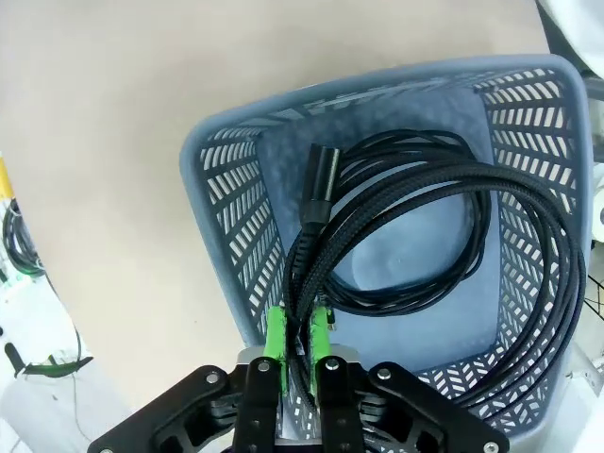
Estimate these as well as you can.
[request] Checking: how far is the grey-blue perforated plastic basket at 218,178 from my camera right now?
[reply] approx. 18.6 centimetres
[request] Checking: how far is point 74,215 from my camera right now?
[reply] approx. 31.1 centimetres
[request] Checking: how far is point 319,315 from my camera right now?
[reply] approx. 13.4 centimetres
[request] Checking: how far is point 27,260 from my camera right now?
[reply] approx. 47.8 centimetres
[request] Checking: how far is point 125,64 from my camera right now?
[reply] approx. 25.6 centimetres
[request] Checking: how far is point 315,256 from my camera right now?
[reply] approx. 13.5 centimetres
